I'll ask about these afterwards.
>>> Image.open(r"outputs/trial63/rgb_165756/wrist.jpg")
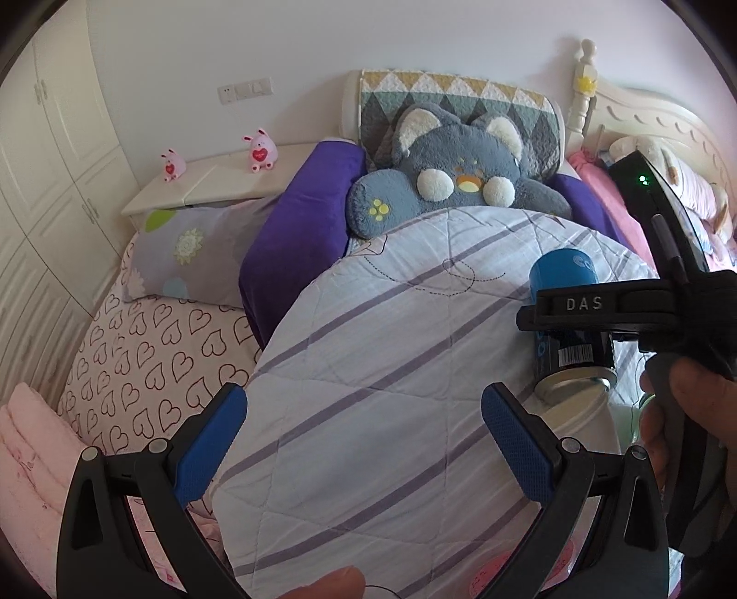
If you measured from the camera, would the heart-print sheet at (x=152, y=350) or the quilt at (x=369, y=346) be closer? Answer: the quilt
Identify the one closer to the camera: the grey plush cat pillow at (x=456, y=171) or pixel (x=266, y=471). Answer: pixel (x=266, y=471)
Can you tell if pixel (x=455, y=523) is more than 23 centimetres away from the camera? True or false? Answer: false
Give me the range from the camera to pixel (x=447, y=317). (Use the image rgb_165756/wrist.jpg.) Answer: 21.7 centimetres
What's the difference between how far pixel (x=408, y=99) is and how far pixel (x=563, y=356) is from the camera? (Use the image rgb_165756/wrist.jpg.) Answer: 54.3 centimetres
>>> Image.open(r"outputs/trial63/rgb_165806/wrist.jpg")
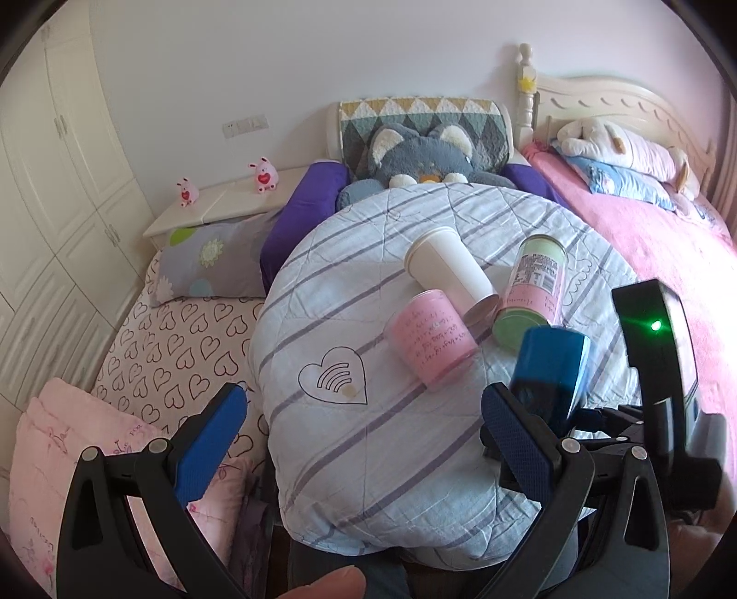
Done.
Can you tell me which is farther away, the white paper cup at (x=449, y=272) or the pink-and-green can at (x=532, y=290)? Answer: the white paper cup
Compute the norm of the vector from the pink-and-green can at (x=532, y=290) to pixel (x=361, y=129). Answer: 98.9 centimetres
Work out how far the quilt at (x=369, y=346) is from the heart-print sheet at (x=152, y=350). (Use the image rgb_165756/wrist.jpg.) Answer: 83.1 centimetres
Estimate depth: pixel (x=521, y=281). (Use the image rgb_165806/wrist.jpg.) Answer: 24.0 centimetres
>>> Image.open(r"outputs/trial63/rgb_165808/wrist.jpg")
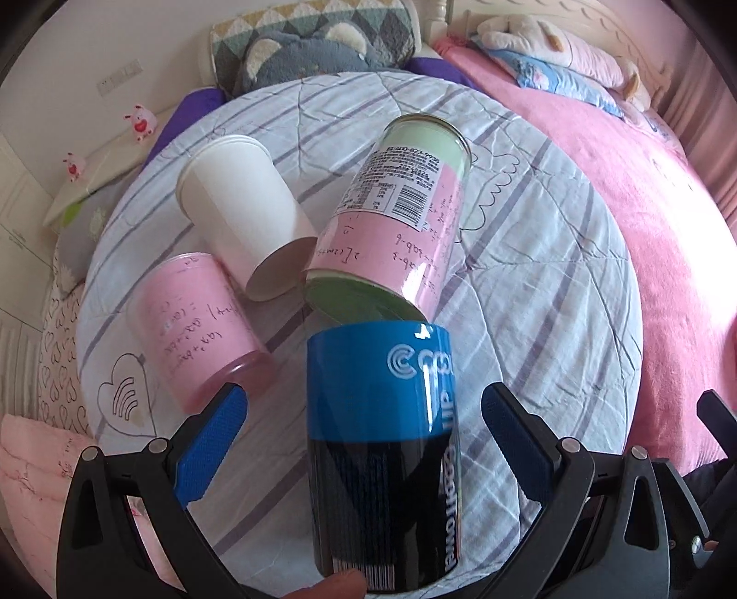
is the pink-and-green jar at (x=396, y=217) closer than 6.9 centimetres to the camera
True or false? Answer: false
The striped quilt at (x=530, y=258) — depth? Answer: 17.5 centimetres
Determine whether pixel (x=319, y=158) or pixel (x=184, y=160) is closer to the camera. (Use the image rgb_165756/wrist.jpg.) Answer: pixel (x=319, y=158)
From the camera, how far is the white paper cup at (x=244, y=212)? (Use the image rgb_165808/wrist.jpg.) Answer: 13.4 centimetres
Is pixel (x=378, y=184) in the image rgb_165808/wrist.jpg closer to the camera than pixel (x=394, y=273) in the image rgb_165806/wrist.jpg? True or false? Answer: true
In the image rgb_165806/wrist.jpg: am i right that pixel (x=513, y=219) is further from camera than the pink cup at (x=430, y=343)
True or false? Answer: true
